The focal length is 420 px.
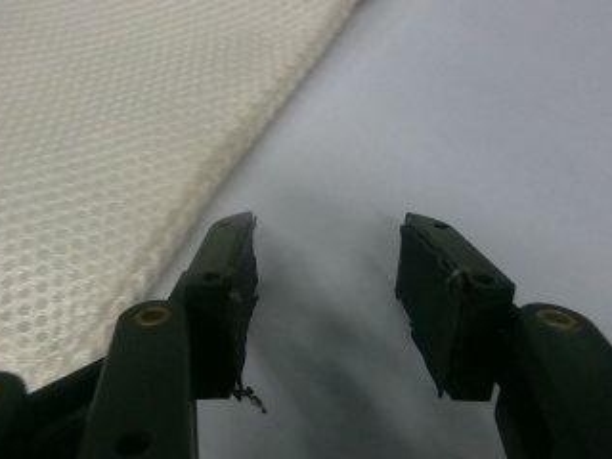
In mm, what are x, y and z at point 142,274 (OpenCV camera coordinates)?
(-46, 13, 115)

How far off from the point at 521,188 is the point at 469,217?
0.022 meters

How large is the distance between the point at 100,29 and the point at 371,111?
0.356ft

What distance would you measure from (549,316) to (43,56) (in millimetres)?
177

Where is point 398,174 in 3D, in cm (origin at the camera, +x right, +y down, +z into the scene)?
(3.1, -1.8, 13.9)

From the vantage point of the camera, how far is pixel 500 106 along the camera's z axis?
0.509ft

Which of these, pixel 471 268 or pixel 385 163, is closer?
pixel 471 268

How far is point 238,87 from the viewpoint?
0.477 ft

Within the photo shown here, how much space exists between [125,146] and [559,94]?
6.21 inches

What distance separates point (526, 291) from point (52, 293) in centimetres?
13.4

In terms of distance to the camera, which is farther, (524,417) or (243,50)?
(243,50)

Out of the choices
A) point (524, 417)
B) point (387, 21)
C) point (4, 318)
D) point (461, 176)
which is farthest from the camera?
point (387, 21)

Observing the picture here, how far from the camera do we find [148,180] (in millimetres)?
126

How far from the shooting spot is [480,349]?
0.075m

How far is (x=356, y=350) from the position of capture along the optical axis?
0.114 m

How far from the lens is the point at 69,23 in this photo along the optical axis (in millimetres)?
156

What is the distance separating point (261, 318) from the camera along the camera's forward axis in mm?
116

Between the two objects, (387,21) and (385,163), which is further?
(387,21)

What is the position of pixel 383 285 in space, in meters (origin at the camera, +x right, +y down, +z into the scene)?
(0.022, 0.016, 0.123)

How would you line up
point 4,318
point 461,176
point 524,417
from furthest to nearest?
point 461,176 → point 4,318 → point 524,417

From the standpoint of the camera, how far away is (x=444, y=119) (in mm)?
151

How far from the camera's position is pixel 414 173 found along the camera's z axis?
0.459 ft

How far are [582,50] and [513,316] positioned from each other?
151 millimetres
